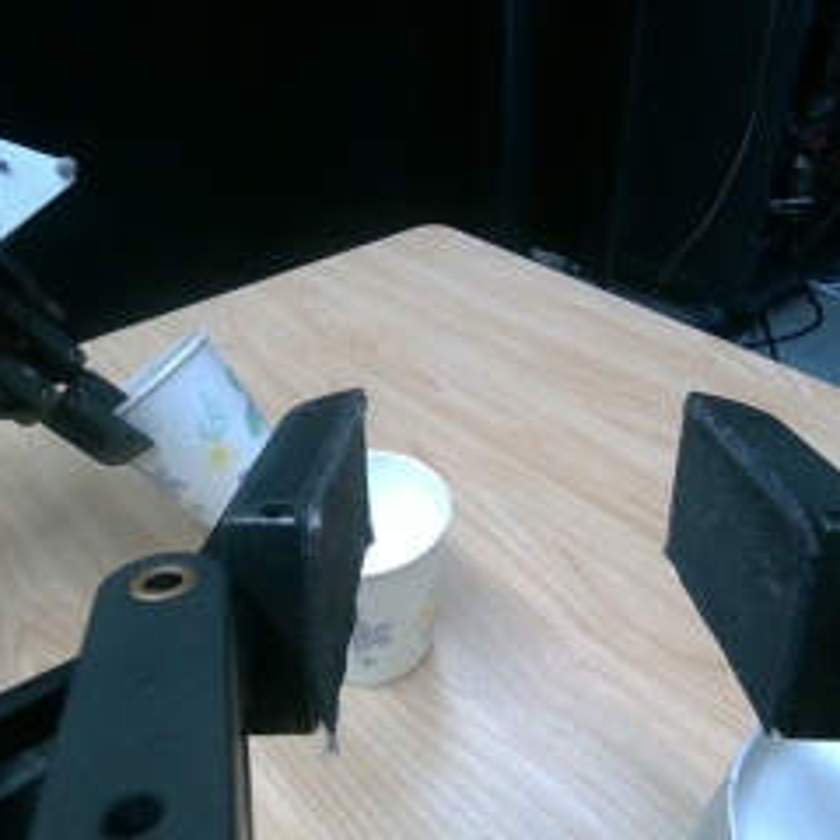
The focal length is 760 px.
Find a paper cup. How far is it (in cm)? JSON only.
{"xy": [187, 407], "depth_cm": 32.4}
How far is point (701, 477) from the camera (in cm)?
9.5
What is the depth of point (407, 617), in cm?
29.9
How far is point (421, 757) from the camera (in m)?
0.298
